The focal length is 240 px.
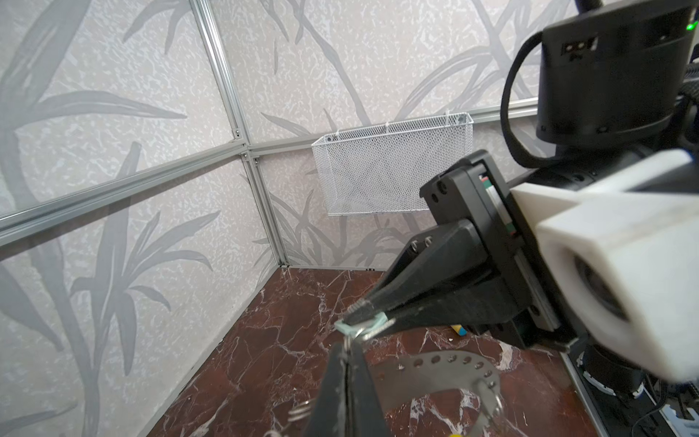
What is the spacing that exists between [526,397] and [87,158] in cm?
80.8

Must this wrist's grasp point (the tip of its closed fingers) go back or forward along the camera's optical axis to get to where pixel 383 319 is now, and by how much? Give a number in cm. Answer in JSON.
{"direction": "forward", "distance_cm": 2.7}

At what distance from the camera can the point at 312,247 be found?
2.798ft

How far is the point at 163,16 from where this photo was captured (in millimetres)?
533

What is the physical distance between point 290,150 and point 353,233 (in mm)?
305

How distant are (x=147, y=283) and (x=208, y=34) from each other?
576 mm

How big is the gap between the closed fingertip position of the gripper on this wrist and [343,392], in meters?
0.025

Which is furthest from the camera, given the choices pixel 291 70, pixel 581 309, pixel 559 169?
pixel 291 70

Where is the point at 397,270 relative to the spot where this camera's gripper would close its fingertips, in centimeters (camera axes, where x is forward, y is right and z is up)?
(6.6, 3.3, 1.9)

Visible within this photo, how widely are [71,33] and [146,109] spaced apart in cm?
13.1

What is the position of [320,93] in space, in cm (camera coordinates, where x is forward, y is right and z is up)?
(63.6, -7.3, 30.3)

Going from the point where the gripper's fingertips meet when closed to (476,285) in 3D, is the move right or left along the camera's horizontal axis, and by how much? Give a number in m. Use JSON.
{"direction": "right", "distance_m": 0.063}

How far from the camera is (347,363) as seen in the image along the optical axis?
8.0cm

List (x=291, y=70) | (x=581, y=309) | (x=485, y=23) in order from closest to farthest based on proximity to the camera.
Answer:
(x=581, y=309) < (x=485, y=23) < (x=291, y=70)

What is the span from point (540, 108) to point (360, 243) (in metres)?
0.671

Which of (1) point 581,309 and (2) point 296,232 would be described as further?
(2) point 296,232

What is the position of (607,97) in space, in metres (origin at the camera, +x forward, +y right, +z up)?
(0.118, 0.125, 0.054)

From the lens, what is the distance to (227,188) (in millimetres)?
690

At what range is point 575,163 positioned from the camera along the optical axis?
0.464 feet

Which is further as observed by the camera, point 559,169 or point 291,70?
point 291,70

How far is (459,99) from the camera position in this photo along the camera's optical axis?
561 millimetres

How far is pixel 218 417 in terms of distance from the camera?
0.444 meters

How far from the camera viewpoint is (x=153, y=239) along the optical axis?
0.507 meters

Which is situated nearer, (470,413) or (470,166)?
(470,166)

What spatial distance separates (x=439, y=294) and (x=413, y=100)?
561 millimetres

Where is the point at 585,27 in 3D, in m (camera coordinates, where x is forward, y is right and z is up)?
(0.116, 0.113, 0.085)

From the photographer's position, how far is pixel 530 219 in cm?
11.5
